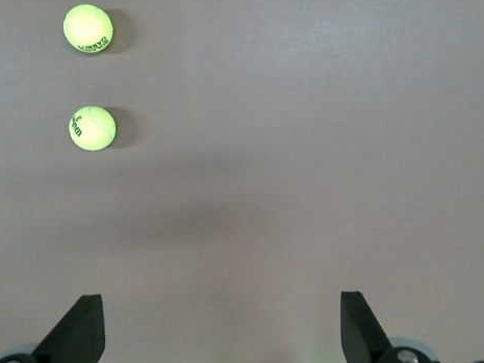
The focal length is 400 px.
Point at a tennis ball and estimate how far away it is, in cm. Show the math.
Position in the image: (87, 26)
Opposite edges: (64, 28), (112, 28)
Size in pixels = 112 - 64 = 48 px
Physical size ≈ 6.7 cm
Depth = focal length · physical size / size in pixels = 400 · 6.7 / 48 = 55.8 cm
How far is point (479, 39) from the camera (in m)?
0.623
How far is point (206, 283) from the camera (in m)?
0.694
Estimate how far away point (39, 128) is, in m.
0.654
